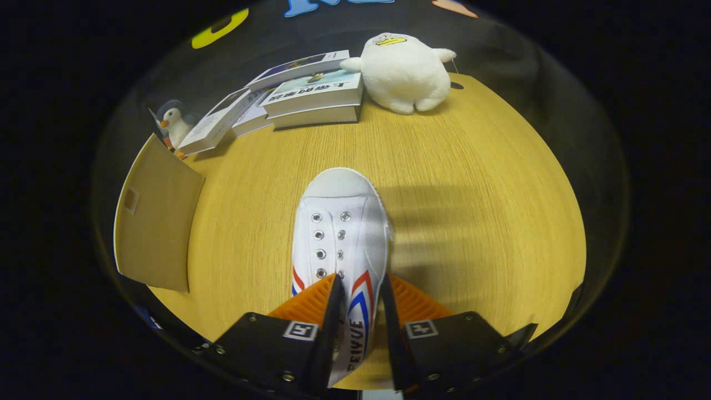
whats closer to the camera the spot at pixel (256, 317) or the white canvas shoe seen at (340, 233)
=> The spot at pixel (256, 317) sits closer.
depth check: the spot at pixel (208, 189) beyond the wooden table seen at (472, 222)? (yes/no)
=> yes
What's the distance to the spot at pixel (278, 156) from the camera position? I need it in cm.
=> About 26.5 centimetres from the camera.
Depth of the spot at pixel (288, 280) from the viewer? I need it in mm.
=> It's roughly 184 millimetres from the lens.
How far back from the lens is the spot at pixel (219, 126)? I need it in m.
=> The camera is 0.260 metres from the spot at pixel (219, 126).
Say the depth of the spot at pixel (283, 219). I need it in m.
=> It's about 0.219 metres away.
